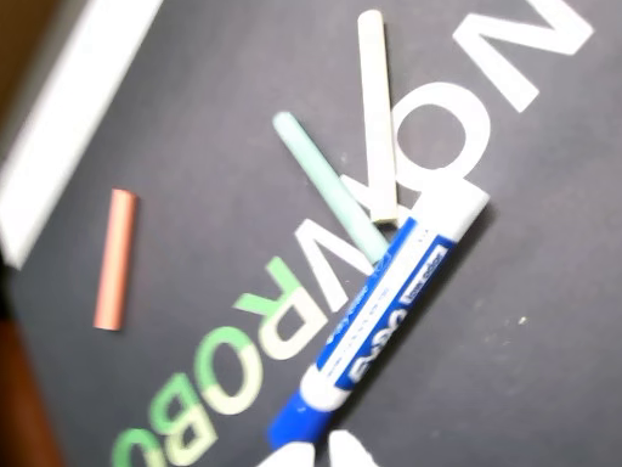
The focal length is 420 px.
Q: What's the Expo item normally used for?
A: It's for writing on whiteboards.
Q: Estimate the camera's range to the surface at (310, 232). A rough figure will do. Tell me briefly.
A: The distance from the camera to the surface at (310, 232) is 18 cm.
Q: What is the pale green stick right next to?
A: It's next to the off-white stick, with its lower end by the blue and white marker.
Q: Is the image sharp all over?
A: No, it's soft overall and the left edge is clearly blurry.
